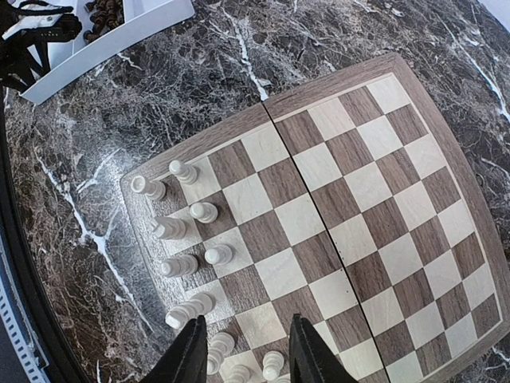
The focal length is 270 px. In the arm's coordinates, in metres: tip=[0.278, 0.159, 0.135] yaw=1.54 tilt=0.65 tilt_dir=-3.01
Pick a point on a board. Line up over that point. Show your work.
Board: pixel (351, 207)
Going straight down, the gripper lands at: (266, 289)
Error right in the picture ≈ 0.064 m
Error up in the picture ≈ 0.058 m
Picture right, in the arm's axes = (cos(yaw), sin(yaw)) = (cos(1.54), sin(1.54)) = (0.031, 1.000)
Picture up, in the arm's axes = (-sin(yaw), cos(yaw)) = (-1.000, 0.031)
Move = error right × picture right + error up × picture up = 0.064 × (0.031, 1.000) + 0.058 × (-1.000, 0.031) = (-0.056, 0.066) m
New position = tip + move = (0.278, 0.159) + (-0.056, 0.066) = (0.222, 0.225) m
Length of the move = √((-0.056)² + 0.066²) = 0.087 m
Lined up already (within 0.02 m)? 0.087 ≥ 0.02, so no
